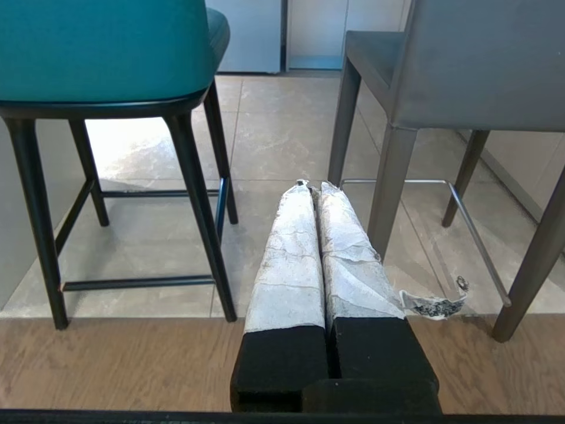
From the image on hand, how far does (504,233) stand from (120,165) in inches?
52.91

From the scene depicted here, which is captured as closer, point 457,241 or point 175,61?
point 175,61

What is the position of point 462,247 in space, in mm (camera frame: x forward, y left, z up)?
(1133, -535, -104)

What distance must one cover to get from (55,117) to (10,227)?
0.521 m

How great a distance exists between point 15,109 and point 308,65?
1.953 m

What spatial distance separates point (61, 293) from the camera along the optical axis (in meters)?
0.819

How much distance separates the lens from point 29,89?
0.531 m

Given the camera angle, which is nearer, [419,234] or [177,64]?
[177,64]

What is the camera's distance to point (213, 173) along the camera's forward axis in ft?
4.634

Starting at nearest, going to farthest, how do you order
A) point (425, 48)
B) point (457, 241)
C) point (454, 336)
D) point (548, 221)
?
1. point (425, 48)
2. point (548, 221)
3. point (454, 336)
4. point (457, 241)

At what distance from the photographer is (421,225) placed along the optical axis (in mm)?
1199

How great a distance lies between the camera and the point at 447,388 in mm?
797

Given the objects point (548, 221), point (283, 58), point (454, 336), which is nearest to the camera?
point (548, 221)

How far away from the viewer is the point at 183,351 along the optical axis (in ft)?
2.754

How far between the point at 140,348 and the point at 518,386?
82.1 centimetres

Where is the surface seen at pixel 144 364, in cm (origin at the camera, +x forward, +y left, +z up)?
(81.1, 29.6, -32.9)

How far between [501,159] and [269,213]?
0.825m

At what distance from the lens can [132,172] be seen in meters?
1.400

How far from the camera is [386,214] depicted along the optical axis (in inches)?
26.08

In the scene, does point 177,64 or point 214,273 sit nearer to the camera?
point 177,64

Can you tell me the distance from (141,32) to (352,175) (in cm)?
104.9

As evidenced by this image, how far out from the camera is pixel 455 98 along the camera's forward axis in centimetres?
53.9

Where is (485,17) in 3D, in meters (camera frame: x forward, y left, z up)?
(0.476, -0.253, 0.242)
